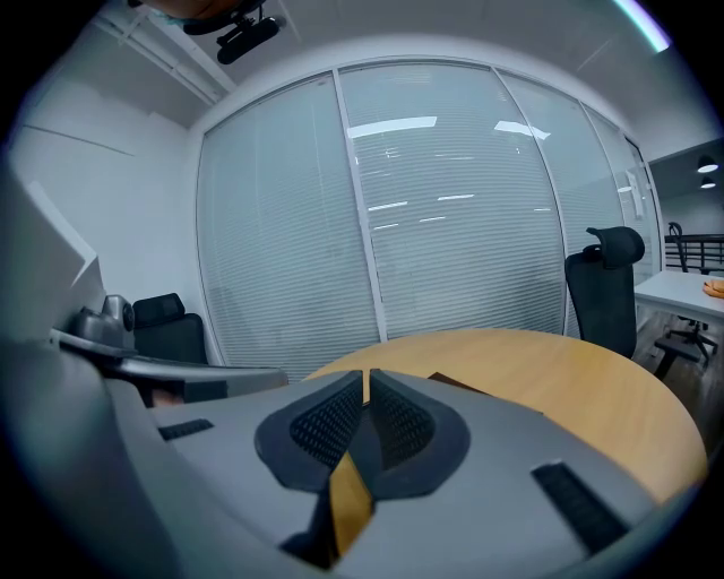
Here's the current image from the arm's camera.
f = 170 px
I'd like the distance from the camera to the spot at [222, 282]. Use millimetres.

Somewhere near 827 mm.

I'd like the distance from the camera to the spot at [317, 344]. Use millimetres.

Somewhere near 809 mm.

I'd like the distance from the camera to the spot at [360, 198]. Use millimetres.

Somewhere near 701 mm.

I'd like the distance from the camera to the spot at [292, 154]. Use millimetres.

Somewhere near 707 mm.

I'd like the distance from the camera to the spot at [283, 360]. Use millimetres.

Somewhere near 841 mm.

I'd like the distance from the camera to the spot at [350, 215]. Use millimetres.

Somewhere near 722 mm.

